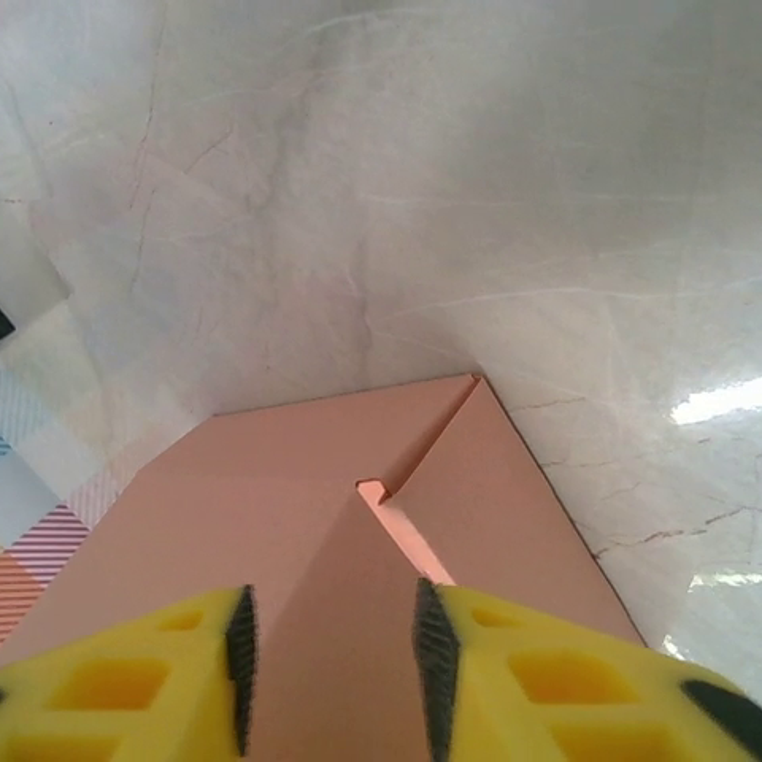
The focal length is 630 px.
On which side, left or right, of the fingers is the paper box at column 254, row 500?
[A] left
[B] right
A
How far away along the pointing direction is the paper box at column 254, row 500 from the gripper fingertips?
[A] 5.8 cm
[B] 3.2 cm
A
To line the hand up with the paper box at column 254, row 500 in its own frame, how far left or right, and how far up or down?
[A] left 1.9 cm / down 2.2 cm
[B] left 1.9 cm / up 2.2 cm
A
